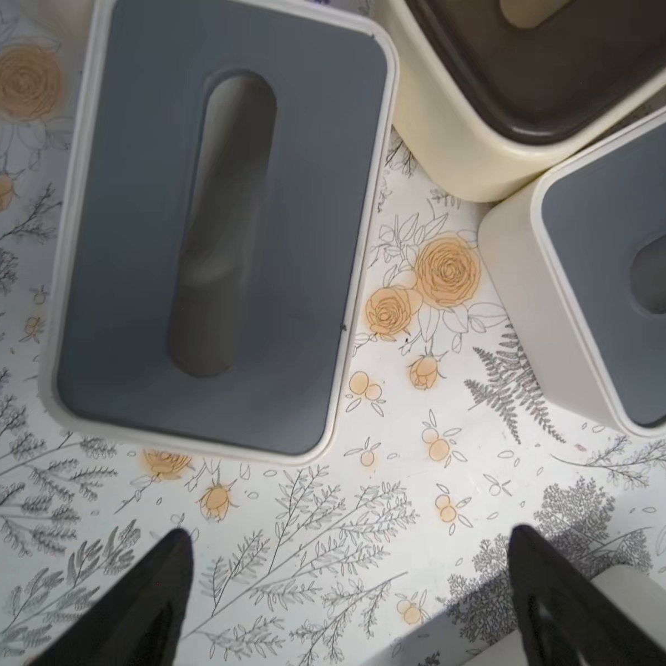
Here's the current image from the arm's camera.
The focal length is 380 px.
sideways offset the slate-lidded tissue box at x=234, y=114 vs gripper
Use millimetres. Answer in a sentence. Taken left-right from the claw, the slate-lidded tissue box at x=234, y=114 is located 46 millimetres left.
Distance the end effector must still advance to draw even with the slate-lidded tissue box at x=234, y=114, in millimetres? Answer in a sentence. Along the tool axis, the slate-lidded tissue box at x=234, y=114 sits beyond the tool tip by 114 millimetres.
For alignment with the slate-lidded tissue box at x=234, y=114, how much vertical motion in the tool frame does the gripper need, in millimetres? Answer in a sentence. To bring the jaws onto the slate-lidded tissue box at x=234, y=114 vertically in the wrist view, the gripper should travel 93 millimetres up.
